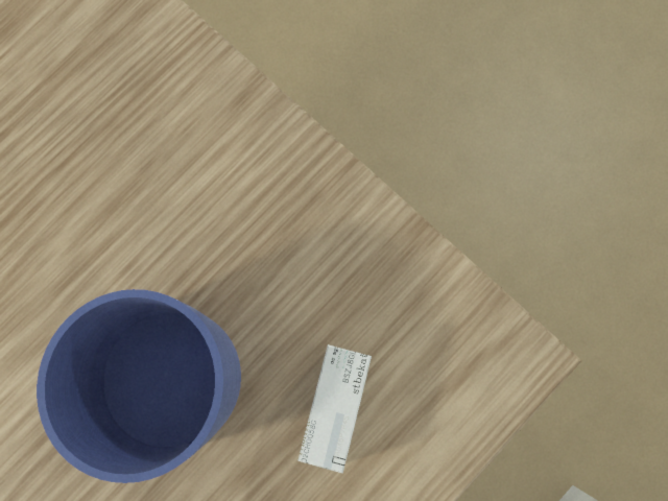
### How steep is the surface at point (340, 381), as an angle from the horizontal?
0°

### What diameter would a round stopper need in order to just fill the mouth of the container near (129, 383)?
0.08 m

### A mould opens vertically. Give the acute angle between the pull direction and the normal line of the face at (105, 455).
87°

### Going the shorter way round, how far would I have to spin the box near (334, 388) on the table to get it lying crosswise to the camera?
76°

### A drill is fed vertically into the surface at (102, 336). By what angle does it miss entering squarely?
86°

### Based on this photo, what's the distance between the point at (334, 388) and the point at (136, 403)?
0.12 m

